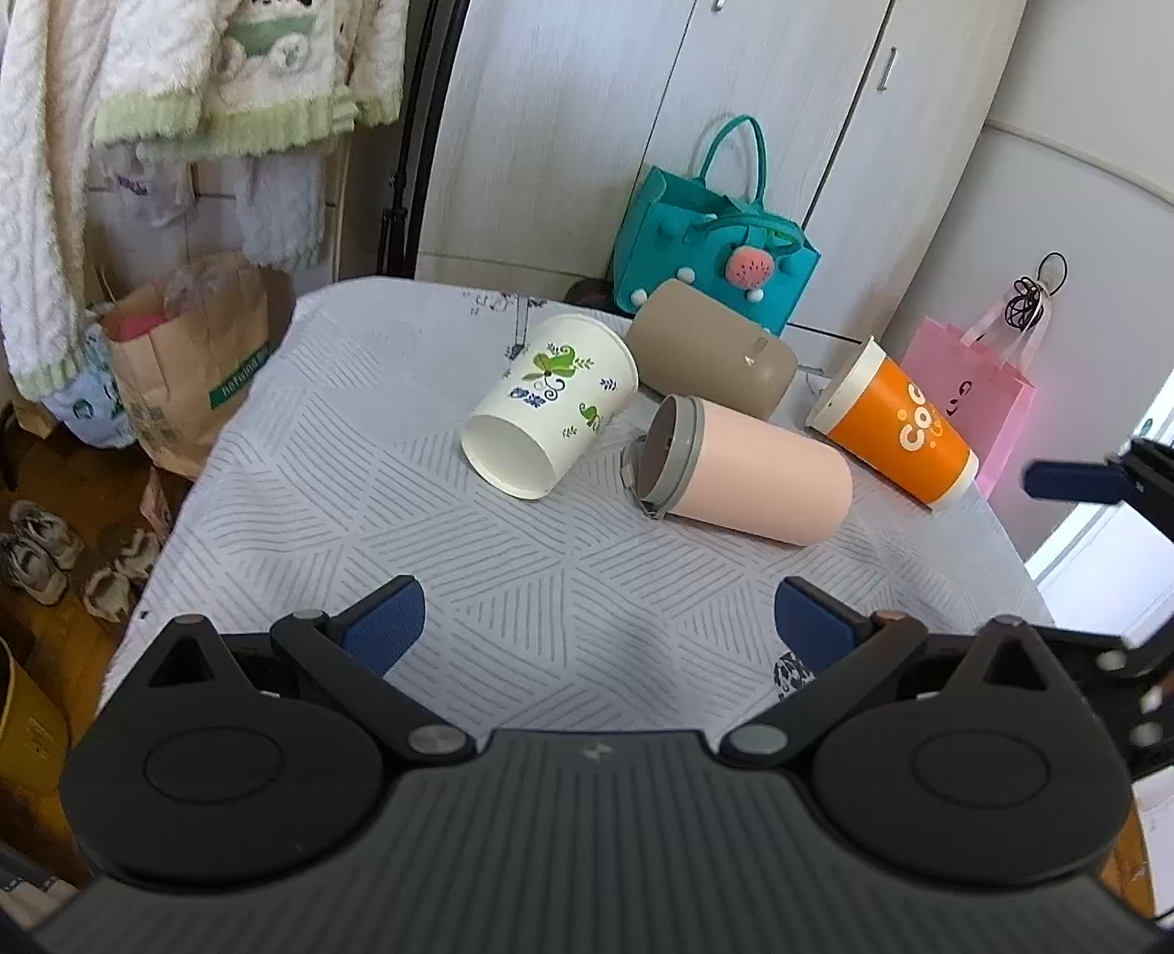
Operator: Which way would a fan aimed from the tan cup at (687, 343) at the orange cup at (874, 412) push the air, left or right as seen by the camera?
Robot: right
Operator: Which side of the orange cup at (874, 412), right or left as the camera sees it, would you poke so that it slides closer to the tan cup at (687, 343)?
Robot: right
